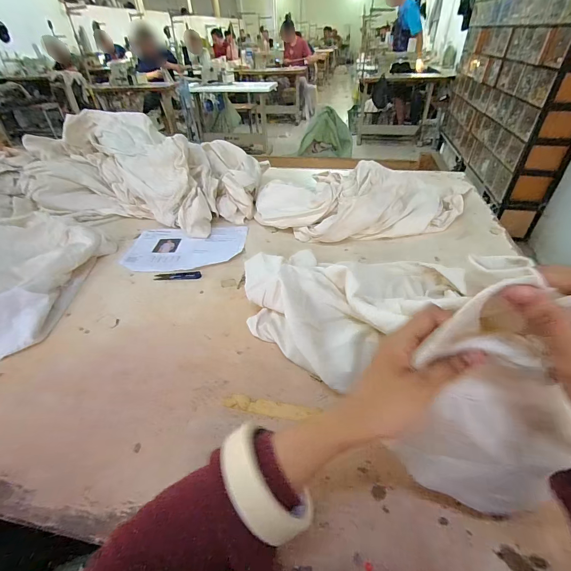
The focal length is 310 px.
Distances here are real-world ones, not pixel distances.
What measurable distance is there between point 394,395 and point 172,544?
0.243 m

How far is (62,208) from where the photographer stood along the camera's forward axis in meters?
0.891

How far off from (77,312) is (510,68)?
2.705 meters

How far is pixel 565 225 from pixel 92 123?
90.68 inches

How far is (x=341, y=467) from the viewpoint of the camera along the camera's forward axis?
379 millimetres

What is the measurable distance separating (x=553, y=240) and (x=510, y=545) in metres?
2.079

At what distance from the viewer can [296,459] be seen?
25.7cm

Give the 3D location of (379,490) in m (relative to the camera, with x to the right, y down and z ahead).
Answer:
(0.111, 0.242, 0.366)

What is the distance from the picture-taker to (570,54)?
1482 millimetres

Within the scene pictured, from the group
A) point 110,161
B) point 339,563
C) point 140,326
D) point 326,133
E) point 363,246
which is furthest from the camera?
point 326,133

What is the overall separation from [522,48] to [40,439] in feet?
9.111

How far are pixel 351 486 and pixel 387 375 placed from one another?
7.97 inches

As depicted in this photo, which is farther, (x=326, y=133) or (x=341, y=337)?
(x=326, y=133)

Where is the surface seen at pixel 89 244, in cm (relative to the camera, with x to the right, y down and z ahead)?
(-46.3, -9.8, 73.2)

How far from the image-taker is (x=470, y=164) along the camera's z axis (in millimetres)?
2428

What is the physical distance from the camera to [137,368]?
49.9 cm

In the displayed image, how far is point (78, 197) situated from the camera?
2.971 feet

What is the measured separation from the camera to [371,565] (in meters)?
0.315

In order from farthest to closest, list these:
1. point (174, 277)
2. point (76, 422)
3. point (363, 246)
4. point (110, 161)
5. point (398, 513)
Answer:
1. point (110, 161)
2. point (363, 246)
3. point (174, 277)
4. point (76, 422)
5. point (398, 513)

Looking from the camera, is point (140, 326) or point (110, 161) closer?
point (140, 326)

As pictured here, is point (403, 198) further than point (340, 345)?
Yes

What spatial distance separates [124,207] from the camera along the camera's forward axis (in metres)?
0.907

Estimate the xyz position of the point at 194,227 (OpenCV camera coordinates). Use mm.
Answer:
(-236, -150, 804)
